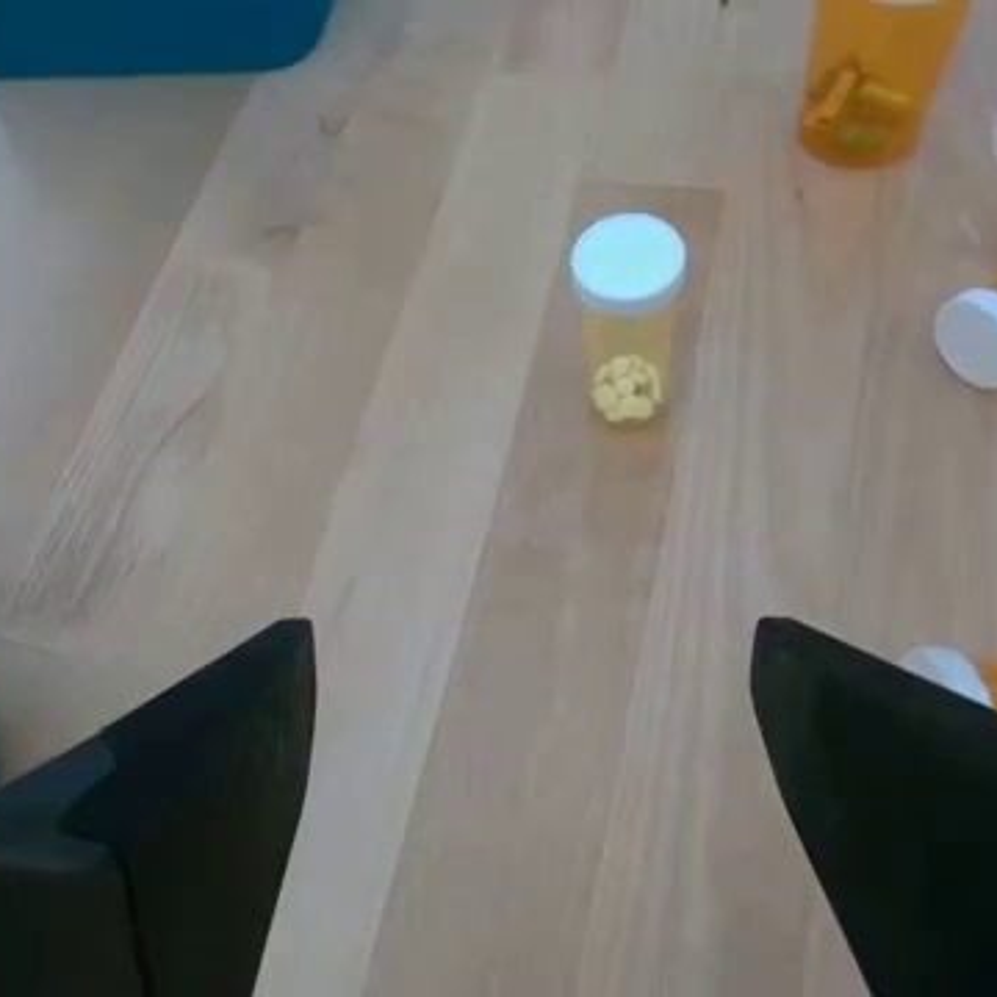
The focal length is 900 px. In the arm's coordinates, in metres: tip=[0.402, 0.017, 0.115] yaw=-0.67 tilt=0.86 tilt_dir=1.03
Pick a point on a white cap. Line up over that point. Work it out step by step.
White cap: pixel (630, 258)
Where the gripper would land: (576, 827)
Error right in the picture ~ 0.023 m
Error up in the picture ~ 0.114 m
Picture right, in the arm's axes = (cos(yaw), sin(yaw)) = (cos(-0.67), sin(-0.67)) = (0.784, -0.621)
Picture up, in the arm's axes = (-sin(yaw), cos(yaw)) = (0.621, 0.784)
Move = error right * picture right + error up * picture up = 0.023 * (0.784, -0.621) + 0.114 * (0.621, 0.784) = (0.089, 0.075) m
New position = tip + move = (0.402, 0.017) + (0.089, 0.075) = (0.491, 0.092) m
Length of the move = sqrt(0.089**2 + 0.075**2) = 0.116 m
Already lined up (within 0.02 m)? 0.116 >= 0.02, so no
